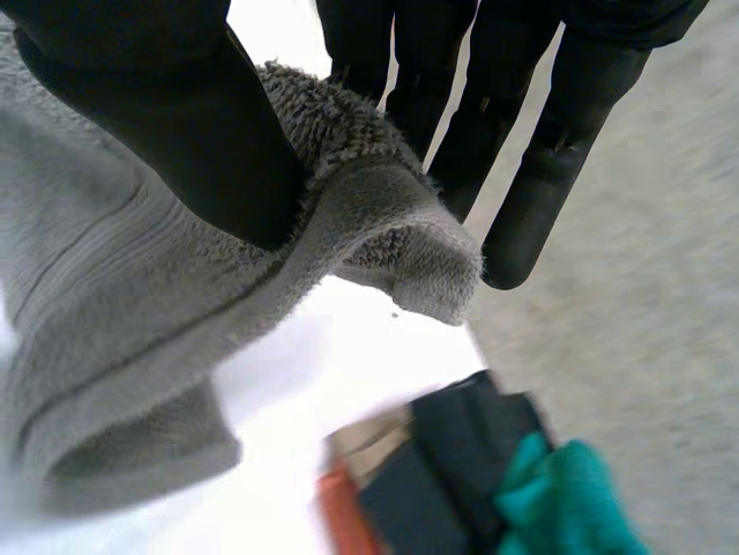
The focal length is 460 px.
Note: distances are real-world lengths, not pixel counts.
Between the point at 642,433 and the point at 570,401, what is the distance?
0.314ft

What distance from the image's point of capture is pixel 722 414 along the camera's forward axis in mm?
565

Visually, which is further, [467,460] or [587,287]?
[587,287]

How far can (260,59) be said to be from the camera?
55.2cm

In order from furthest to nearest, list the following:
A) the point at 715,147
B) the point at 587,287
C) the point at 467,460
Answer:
the point at 587,287 → the point at 715,147 → the point at 467,460

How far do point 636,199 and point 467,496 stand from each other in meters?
0.456

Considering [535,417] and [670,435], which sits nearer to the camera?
[535,417]

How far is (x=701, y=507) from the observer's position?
59.7 centimetres

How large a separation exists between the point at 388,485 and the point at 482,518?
0.062 metres

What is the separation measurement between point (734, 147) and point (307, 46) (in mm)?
561

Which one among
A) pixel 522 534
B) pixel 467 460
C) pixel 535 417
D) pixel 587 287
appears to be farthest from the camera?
pixel 587 287

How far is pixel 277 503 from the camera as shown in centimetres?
33.7

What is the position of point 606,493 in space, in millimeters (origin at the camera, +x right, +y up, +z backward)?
(137, -125, -257)

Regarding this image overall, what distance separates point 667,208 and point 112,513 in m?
0.633

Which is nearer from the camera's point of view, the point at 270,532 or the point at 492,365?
the point at 270,532

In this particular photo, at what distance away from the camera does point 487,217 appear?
671 millimetres

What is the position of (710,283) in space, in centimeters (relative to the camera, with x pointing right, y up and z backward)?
(41.8, -1.2, -54.6)

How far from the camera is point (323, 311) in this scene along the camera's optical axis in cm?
45.9

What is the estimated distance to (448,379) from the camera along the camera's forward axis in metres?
0.606

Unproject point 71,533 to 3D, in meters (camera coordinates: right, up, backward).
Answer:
(-0.155, -0.137, -0.237)

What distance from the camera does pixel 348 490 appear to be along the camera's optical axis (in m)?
0.354

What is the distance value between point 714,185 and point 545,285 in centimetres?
22.7

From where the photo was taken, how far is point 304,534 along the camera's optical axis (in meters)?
0.343
